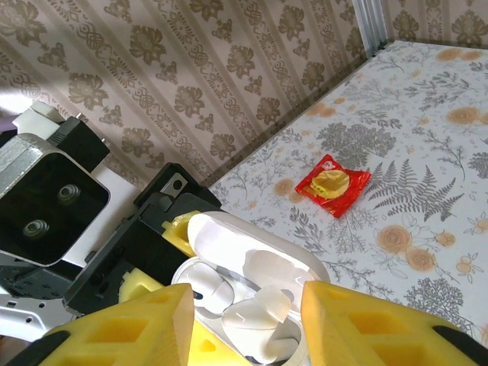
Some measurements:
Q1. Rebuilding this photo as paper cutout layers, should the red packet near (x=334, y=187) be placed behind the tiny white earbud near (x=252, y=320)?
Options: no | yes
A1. yes

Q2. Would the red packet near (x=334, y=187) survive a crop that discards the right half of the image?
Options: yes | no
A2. no

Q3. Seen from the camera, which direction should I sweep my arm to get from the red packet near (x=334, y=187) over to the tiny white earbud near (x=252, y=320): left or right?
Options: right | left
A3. left

